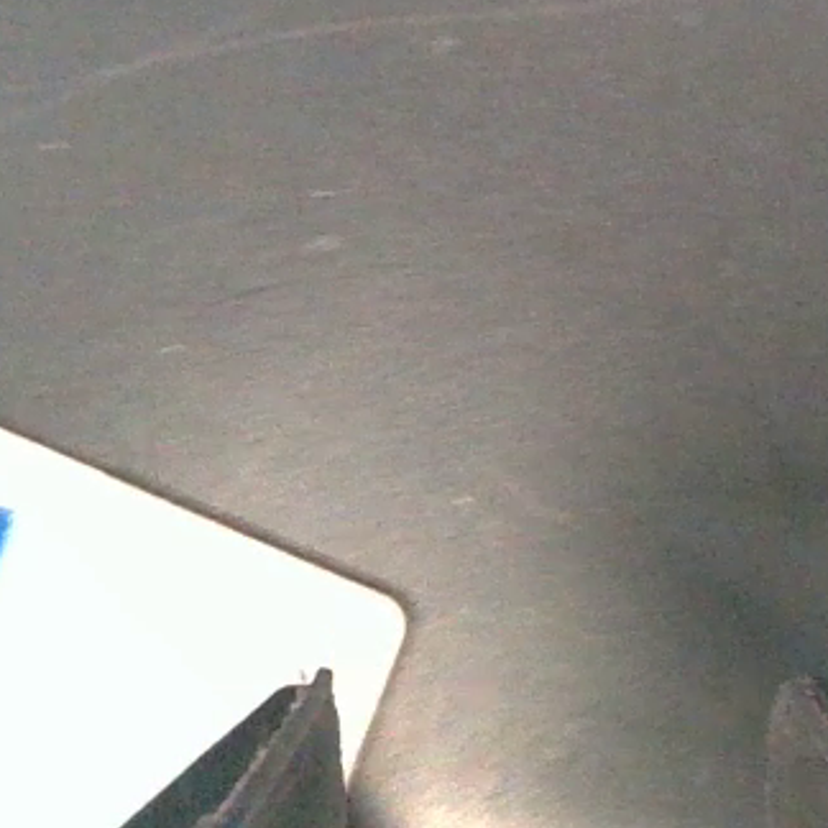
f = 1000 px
The approach-axis offset between the TCP and the holder seen at (x=31, y=665) is 2.2 in.
The holder seen at (x=31, y=665) lies to the gripper's left.
